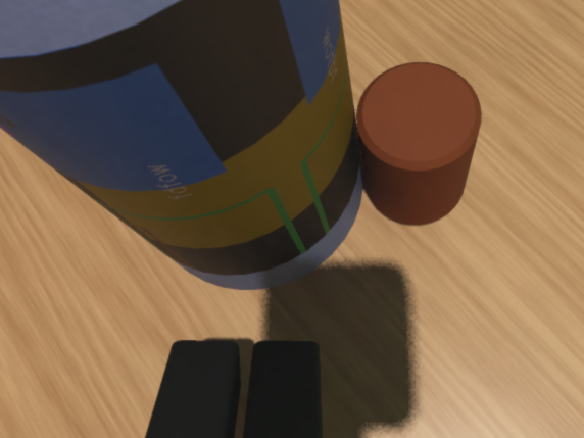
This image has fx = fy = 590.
Find which of the cylinder at (418, 140) and the spot at (188, 324) lies farther from the camera.
spot at (188, 324)
From where this photo was taken, how far away is the spot at (467, 240)? Report lengths in cm. Number only.
14.1
I want to know how far the spot at (114, 395) is from the camera. Report lengths in cm. Number only.
14.3
